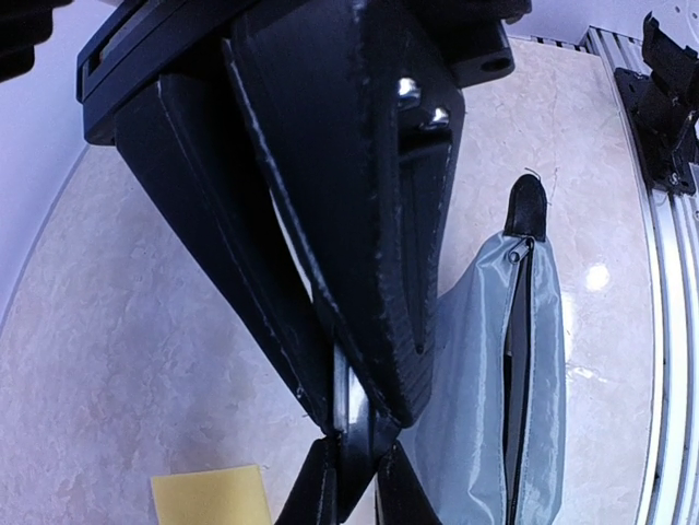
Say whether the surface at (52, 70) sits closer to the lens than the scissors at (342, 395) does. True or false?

False.

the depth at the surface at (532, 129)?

Roughly 0.362 metres.

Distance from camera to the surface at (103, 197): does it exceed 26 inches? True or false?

False.

